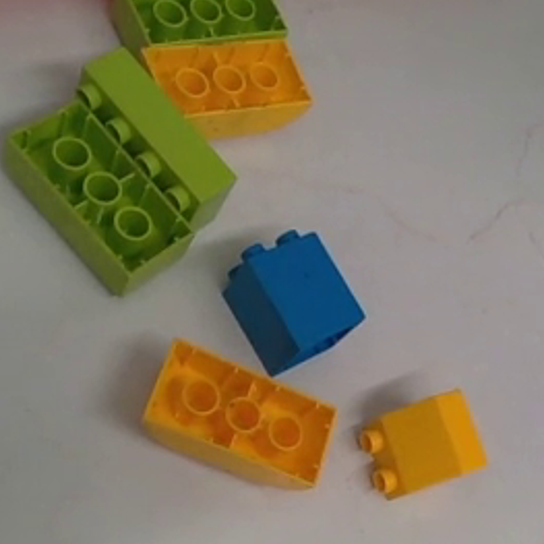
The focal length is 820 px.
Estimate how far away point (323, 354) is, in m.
0.326
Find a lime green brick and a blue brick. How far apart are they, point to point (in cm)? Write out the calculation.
Lime green brick: pixel (116, 172), depth ≈ 29.1 cm
Blue brick: pixel (294, 303), depth ≈ 28.9 cm
Difference across the image ≈ 7.9 cm
Depth difference = 29.1 - 28.9 = 0.2 cm
Distance = sqrt(difference across the image^2 + depth difference^2) = sqrt(7.9^2 + 0.2^2) = 7.9 cm
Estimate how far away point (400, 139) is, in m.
0.379
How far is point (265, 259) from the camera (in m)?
0.290
